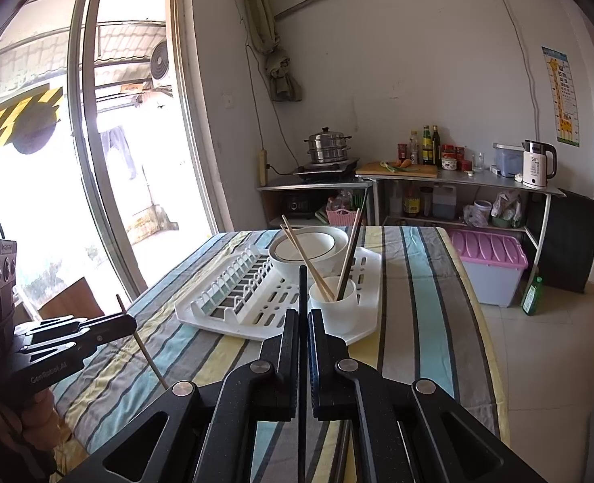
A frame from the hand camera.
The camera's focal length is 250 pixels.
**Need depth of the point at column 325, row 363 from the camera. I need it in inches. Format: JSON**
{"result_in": 3.1}

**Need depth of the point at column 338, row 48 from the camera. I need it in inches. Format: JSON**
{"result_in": 52.5}

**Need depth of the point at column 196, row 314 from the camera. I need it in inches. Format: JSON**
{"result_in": 16.6}

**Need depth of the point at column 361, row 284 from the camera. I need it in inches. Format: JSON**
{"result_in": 17.2}

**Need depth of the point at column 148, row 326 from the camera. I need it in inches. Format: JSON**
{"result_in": 16.9}

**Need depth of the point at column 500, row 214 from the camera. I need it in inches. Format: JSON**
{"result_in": 44.7}

